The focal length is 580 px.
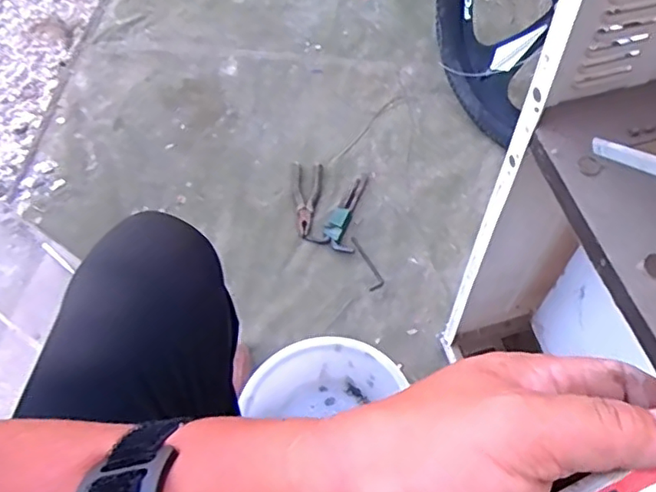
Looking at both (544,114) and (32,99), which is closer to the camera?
(544,114)

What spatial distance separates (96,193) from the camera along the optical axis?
1.20m

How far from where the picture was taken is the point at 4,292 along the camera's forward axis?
1107 millimetres

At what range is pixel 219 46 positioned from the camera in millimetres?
1352

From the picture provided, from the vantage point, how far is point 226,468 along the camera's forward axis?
206mm

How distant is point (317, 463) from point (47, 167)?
1.23 meters

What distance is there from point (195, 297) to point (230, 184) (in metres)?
0.65

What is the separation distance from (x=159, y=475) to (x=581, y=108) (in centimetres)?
43.0

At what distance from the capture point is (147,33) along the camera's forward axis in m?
1.44

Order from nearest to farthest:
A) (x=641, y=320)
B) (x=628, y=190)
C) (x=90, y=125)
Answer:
(x=641, y=320) → (x=628, y=190) → (x=90, y=125)

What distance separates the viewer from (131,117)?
1294 millimetres

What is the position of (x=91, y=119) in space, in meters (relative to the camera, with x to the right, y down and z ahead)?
(-0.484, -0.261, 1.296)

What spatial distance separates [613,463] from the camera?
0.17 meters

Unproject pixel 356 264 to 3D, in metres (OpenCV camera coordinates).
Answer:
(0.055, 0.034, 1.044)

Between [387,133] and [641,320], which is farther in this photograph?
[387,133]

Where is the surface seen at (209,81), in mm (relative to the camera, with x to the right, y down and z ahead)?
(-249, -354, 1319)

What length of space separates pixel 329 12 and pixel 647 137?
41.80 inches

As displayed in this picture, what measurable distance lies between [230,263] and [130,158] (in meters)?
0.33

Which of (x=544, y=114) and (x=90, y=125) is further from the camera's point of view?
(x=90, y=125)

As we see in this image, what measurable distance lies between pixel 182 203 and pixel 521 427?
1062 millimetres

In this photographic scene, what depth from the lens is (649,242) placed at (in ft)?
1.32

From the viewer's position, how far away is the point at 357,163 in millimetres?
1171

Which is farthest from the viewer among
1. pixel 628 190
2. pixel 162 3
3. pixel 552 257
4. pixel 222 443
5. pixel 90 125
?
pixel 162 3
